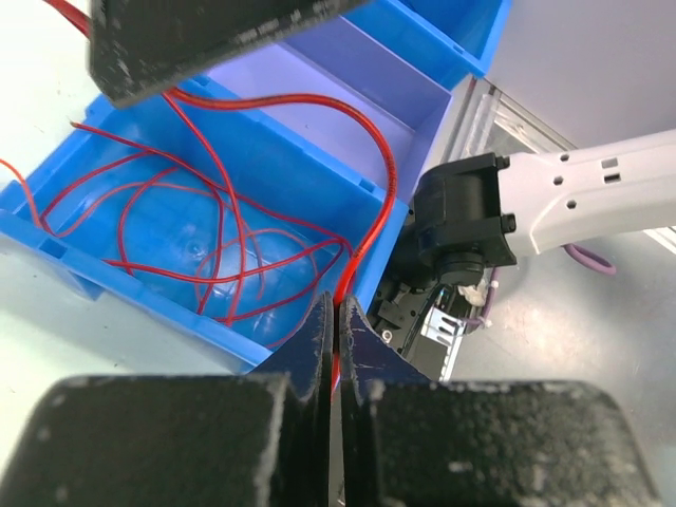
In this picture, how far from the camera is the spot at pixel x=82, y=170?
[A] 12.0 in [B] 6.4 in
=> A
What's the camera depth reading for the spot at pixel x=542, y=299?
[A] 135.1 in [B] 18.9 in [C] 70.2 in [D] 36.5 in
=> B
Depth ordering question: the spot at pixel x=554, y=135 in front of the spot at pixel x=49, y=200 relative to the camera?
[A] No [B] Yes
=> A
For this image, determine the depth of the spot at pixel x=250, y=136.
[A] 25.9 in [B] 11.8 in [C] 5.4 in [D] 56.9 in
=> B
